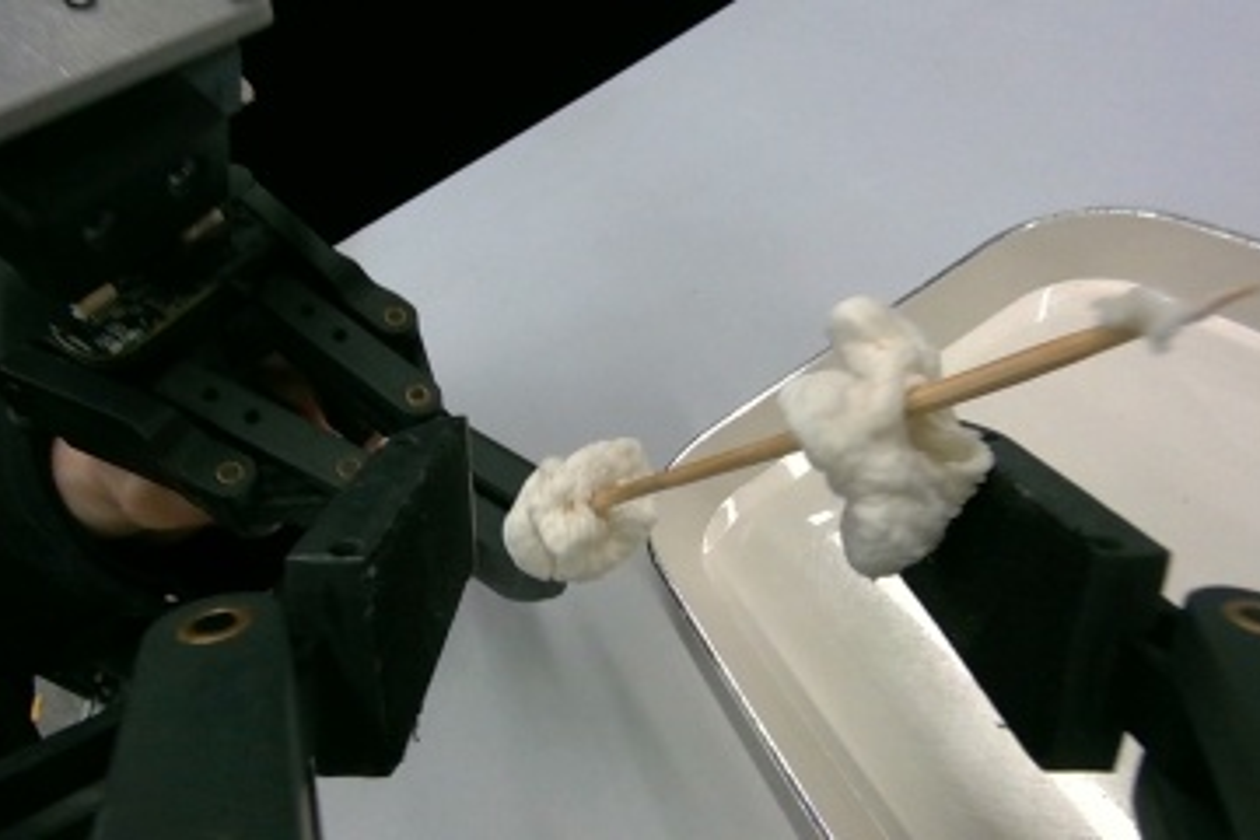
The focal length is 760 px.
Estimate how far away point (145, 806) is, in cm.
4.8
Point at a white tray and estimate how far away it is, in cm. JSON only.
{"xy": [1202, 432], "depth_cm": 16.1}
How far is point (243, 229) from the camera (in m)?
0.169
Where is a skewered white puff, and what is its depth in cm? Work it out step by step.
Pixel: (568, 540)
Edges: (562, 461), (600, 574)
Apparent span = √((600 - 562)² + (574 - 461)²) = 119 px
True span ≈ 2.1 cm
Depth = focal length · true span / apparent span = 760 · 2.1 / 119 = 13.4 cm
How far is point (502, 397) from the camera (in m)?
0.286
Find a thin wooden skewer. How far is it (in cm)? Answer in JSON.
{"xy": [974, 383], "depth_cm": 7.3}
